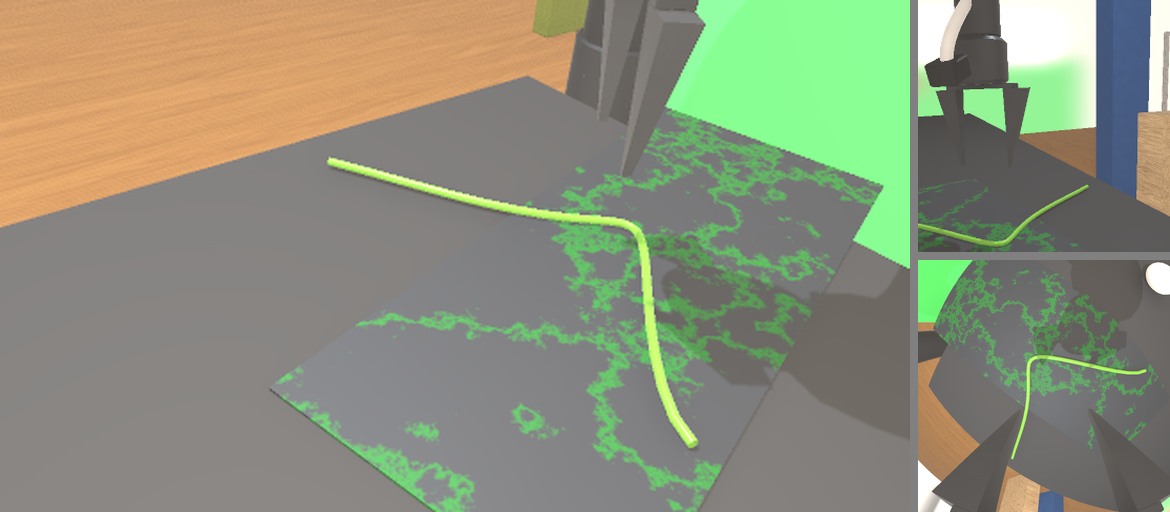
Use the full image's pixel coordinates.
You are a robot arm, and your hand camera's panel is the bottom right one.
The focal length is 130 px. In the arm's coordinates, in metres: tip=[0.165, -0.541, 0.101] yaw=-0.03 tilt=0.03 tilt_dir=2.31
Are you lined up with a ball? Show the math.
Ball: at (1156, 283)
Spot straight below the gripper: (1055, 383)
Gap right in the picture ≈ 0.162 m
Gap up in the picture ≈ 0.177 m
Picture right, in the arm's axes = (cos(yaw), sin(yaw)) = (cos(-0.03), sin(-0.03)) = (1.000, -0.030)
Picture up, in the arm's axes = (-sin(yaw), cos(yaw)) = (0.030, 1.000)
Move = gap right · picture right + gap up · picture up = 0.162 · (1.000, -0.030) + 0.177 · (0.030, 1.000) = (0.167, 0.172) m
New position = tip + move = (0.165, -0.541) + (0.167, 0.172) = (0.332, -0.369) m
Length of the move = √(0.167² + 0.172²) = 0.240 m
Lined up (within 0.02 m)? 0.240 ≥ 0.02, so no
